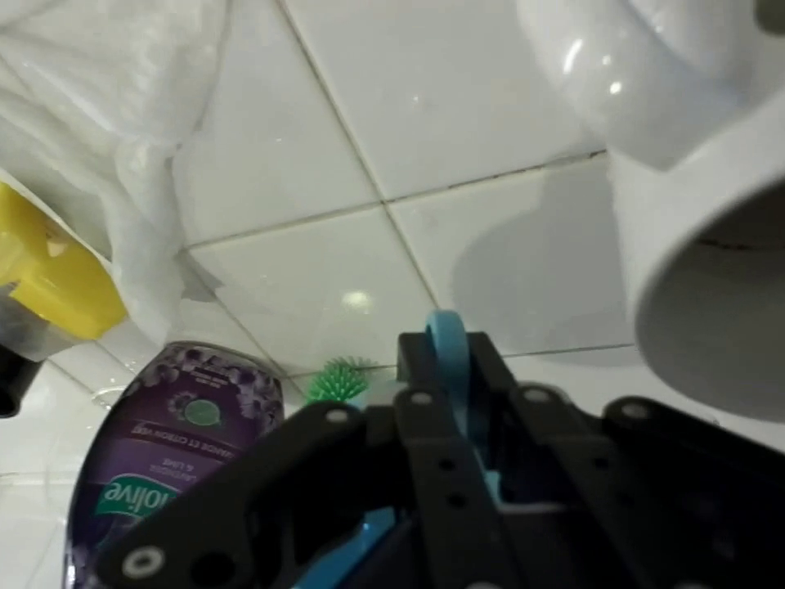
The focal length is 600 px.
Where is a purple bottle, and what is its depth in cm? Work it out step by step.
Pixel: (171, 451)
Opposite edges: (68, 526), (250, 360)
Span in the image = √((250 − 68)² + (526 − 360)²) = 246 px
True span ≈ 12.3 cm
Distance = focal length × true span ÷ span in the image = 600 × 12.3 ÷ 246 = 30.0 cm
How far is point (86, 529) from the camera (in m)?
0.29
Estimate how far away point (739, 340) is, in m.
0.14
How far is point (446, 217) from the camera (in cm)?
23.8
